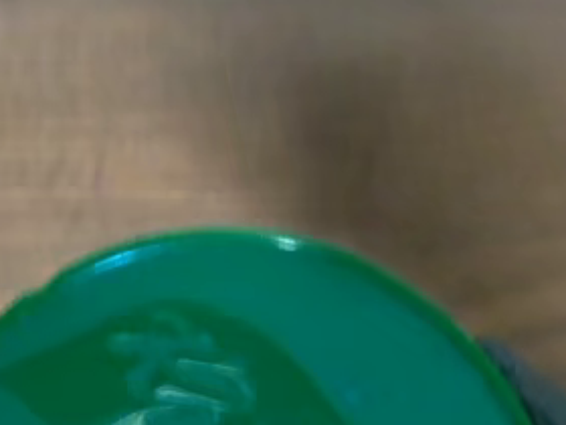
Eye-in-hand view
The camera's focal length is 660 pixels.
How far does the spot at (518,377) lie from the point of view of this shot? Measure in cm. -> It's about 8.7 cm away.
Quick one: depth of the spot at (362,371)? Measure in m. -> About 0.079 m from the camera.
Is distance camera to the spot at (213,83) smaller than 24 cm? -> no
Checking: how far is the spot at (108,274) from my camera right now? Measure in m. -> Estimated at 0.083 m.
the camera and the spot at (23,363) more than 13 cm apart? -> no
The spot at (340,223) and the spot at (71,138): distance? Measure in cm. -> About 14.6 cm apart.
